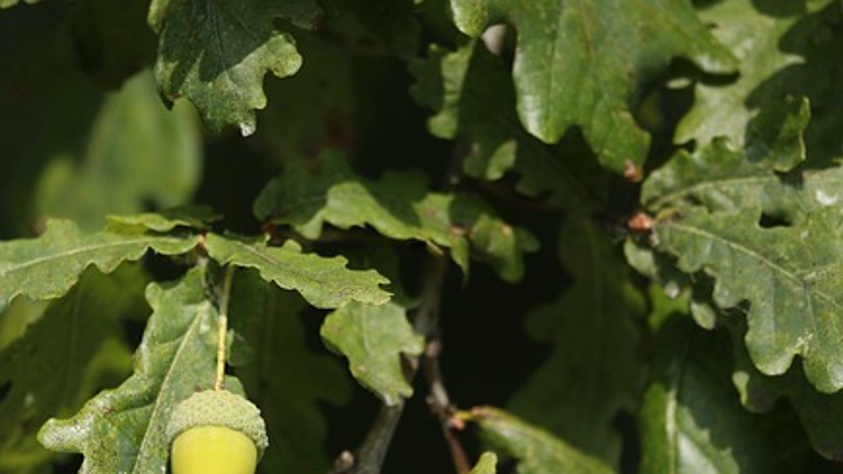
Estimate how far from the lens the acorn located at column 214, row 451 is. 53.7 centimetres
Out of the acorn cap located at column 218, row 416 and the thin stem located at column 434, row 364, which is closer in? the acorn cap
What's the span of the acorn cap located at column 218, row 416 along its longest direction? 1.8 centimetres
